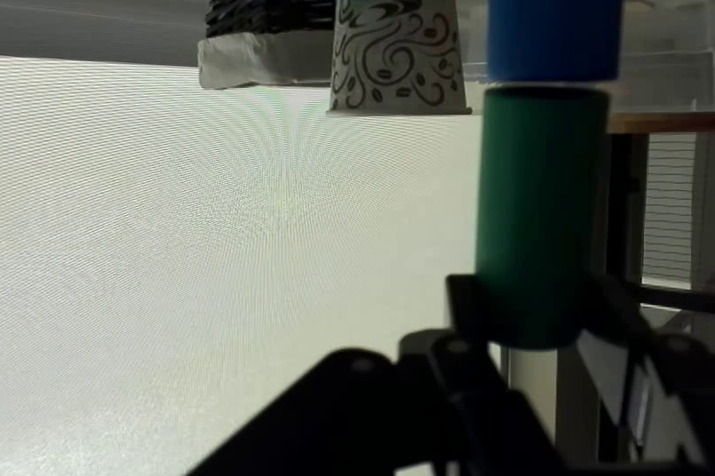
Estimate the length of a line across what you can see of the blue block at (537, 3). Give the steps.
Physical size ≈ 2.8 cm
Edge pixels: (488, 3), (622, 5)
Size in the image = √((622 − 488)² + (5 − 3)²) = 134 px
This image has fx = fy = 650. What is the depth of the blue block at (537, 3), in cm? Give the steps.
Depth = focal length × physical size ÷ size in the image = 650 × 2.8 ÷ 134 = 13.6 cm
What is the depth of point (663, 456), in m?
0.108
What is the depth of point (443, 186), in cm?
106.2
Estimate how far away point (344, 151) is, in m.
0.888
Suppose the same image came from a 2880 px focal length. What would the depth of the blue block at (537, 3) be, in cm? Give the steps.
Depth = focal length × physical size ÷ size in the image = 2880 × 2.8 ÷ 134 = 60.2 cm
